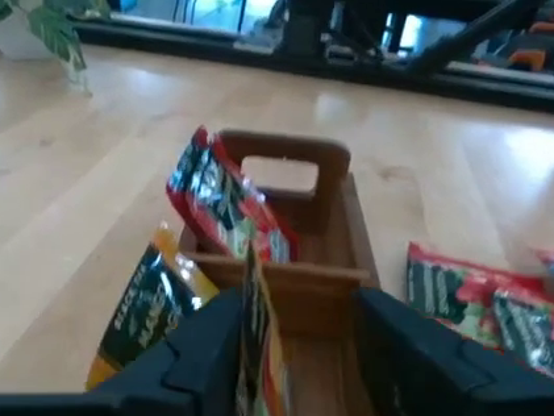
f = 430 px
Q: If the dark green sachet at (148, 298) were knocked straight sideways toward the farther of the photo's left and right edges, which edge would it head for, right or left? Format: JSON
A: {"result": "right"}
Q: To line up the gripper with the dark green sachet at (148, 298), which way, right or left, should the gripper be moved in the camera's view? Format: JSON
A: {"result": "left"}
